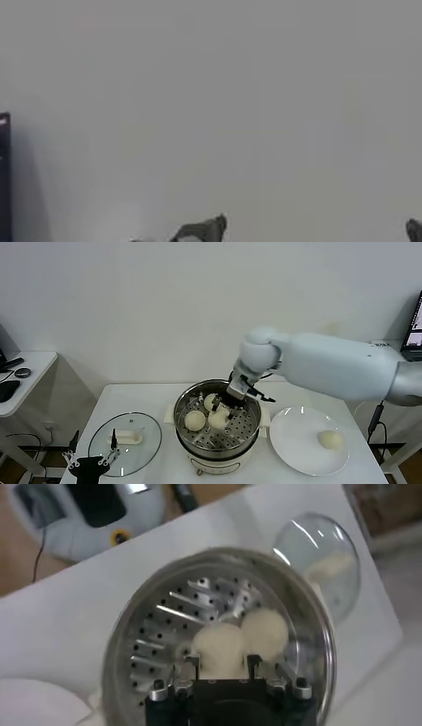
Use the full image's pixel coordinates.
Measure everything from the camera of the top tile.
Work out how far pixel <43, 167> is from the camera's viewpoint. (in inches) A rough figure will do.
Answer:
approx. 34 inches
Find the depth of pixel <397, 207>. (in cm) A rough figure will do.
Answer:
approx. 62 centimeters
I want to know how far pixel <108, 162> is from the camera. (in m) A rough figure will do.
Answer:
approx. 0.80 meters
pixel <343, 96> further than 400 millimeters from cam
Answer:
yes
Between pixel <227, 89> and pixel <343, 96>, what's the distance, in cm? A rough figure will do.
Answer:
approx. 18 centimeters
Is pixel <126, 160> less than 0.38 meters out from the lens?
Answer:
no
